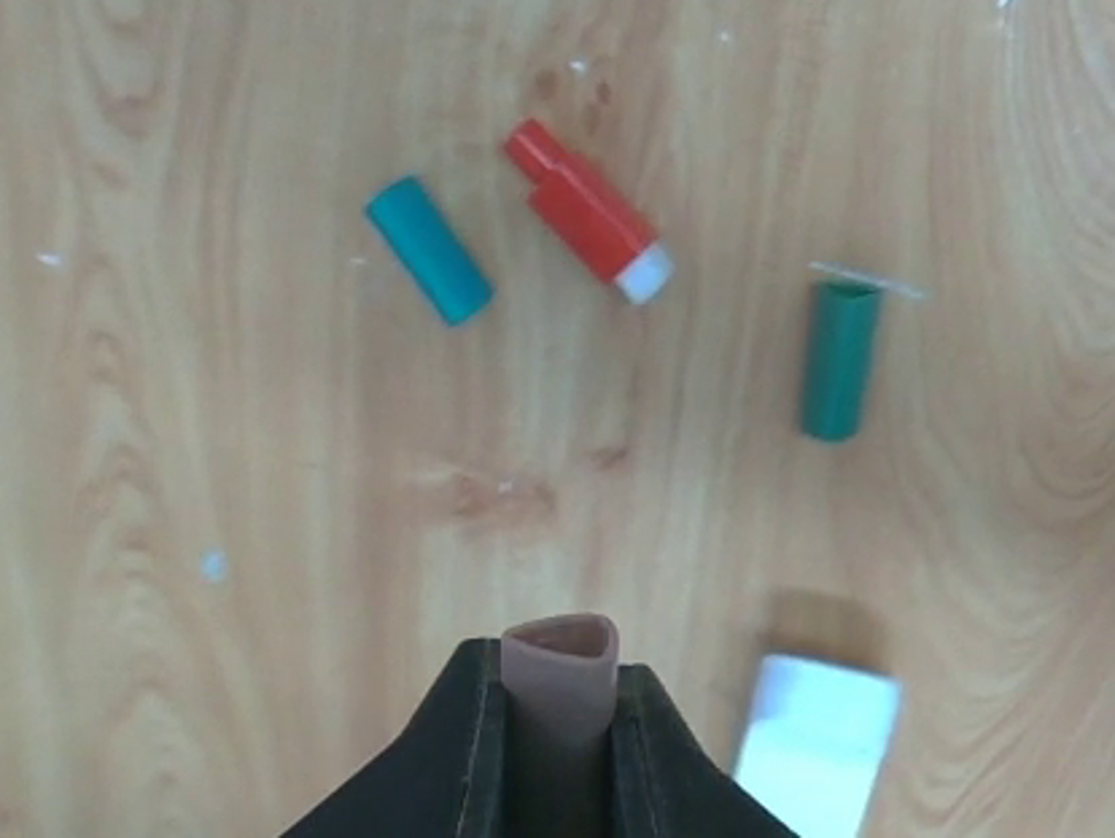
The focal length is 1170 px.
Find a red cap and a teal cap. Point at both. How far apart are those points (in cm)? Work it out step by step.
Red cap: at (580, 203), depth ≈ 22.3 cm
Teal cap: at (405, 211), depth ≈ 23.5 cm
Gap across the image ≈ 3.5 cm
Depth gap = 23.5 − 22.3 = 1.2 cm
Distance = √(gap across the image² + depth gap²) = √(3.5² + 1.2²) = 3.7 cm
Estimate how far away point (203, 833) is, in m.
0.34
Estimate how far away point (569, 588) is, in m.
0.28
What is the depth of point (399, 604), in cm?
28.9
